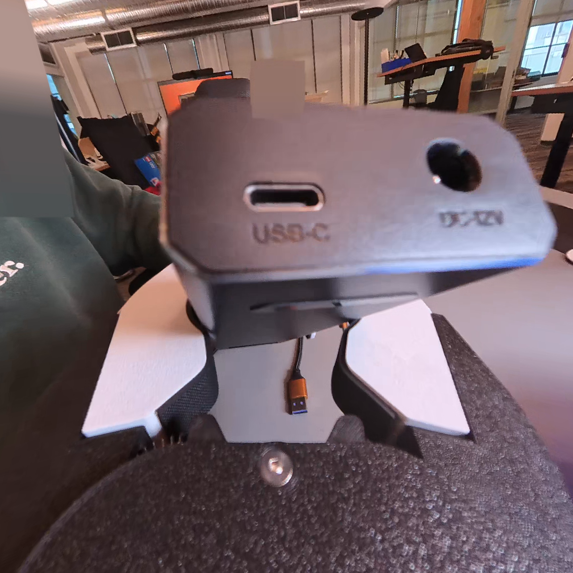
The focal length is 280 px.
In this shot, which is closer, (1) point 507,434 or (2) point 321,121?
(2) point 321,121

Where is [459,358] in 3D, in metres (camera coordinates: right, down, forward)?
(0.046, 0.019, 0.078)

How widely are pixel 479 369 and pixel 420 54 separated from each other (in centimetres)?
405.4

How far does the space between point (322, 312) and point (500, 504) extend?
0.045 meters

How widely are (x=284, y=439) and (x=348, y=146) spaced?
22.0cm

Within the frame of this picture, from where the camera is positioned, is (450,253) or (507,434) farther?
(507,434)

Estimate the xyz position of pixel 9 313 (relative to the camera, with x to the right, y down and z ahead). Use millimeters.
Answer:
(-229, 22, 225)

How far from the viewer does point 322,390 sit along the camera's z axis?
0.246m

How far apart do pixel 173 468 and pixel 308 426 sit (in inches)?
7.49

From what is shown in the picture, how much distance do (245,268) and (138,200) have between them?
484mm

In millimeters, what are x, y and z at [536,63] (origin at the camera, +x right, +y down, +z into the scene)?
(4195, -3772, 4654)

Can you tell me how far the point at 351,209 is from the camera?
0.130ft

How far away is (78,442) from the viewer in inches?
2.25

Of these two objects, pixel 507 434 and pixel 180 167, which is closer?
pixel 180 167

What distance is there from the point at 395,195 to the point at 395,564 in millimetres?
52

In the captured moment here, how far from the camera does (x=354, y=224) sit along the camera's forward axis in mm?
40

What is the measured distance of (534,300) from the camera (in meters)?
0.311

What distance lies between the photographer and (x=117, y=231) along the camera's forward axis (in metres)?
0.419

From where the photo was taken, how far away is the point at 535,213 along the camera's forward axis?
44mm

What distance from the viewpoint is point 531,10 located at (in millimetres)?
3935

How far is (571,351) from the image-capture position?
0.829ft
